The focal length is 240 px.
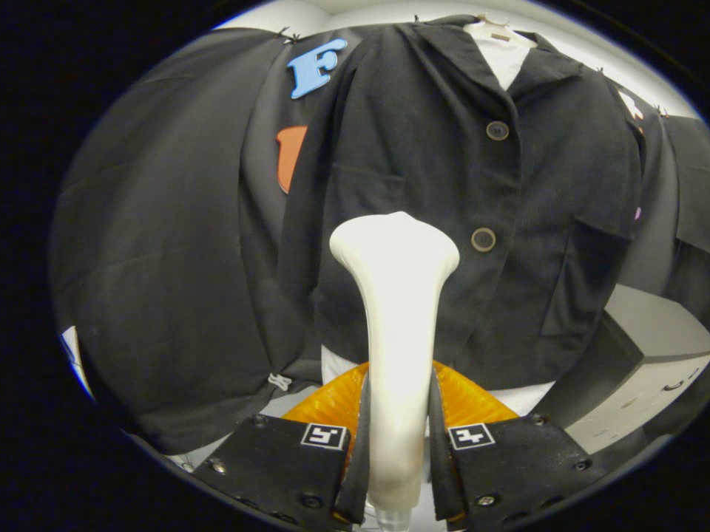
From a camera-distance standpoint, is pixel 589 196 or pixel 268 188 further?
pixel 268 188

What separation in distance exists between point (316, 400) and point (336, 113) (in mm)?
289

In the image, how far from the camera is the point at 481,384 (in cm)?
21.4

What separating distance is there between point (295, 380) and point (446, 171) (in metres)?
1.36

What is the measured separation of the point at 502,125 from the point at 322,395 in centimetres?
27.3

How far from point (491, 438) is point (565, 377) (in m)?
0.31

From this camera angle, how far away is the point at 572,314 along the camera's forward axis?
171 mm

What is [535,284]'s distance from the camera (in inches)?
7.12

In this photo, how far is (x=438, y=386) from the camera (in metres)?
0.10

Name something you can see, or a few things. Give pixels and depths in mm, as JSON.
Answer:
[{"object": "single black jacket", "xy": [456, 199], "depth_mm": 188}, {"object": "garment steamer", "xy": [395, 310], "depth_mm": 124}]

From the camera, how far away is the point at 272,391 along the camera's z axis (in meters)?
1.11

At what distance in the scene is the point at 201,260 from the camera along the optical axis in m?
0.73

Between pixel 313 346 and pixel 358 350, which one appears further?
pixel 313 346

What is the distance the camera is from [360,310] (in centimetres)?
24.0

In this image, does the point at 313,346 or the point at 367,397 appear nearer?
the point at 367,397

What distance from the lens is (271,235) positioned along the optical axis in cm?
83.4

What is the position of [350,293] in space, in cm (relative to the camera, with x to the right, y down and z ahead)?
(-0.5, 3.2, 23.9)

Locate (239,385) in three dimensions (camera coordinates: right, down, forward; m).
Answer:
(-0.651, 0.696, 0.989)
